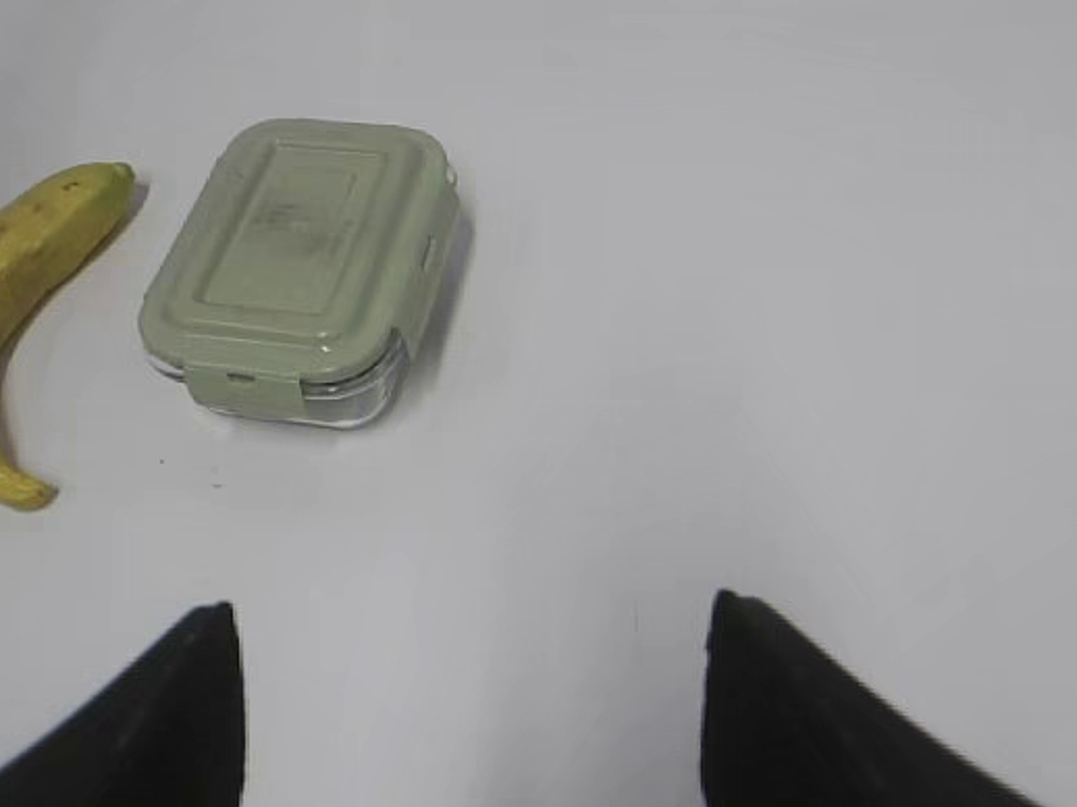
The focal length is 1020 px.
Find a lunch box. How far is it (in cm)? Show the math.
Location: (300, 271)
Edges: (185, 221), (432, 315)
Apparent size = √((432 − 185)² + (315 − 221)²) = 264 px
True size ≈ 10.8 cm
Depth = focal length × true size / apparent size = 1020 × 10.8 / 264 = 41.7 cm
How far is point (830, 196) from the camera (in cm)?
48.7
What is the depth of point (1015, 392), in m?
0.41
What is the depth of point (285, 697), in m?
0.36
